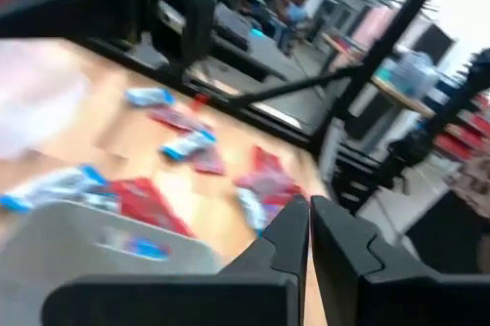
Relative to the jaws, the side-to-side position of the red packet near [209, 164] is 12.2 cm to the left.
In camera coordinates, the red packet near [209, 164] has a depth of 49.5 cm.
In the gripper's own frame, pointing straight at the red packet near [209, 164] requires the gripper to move down.
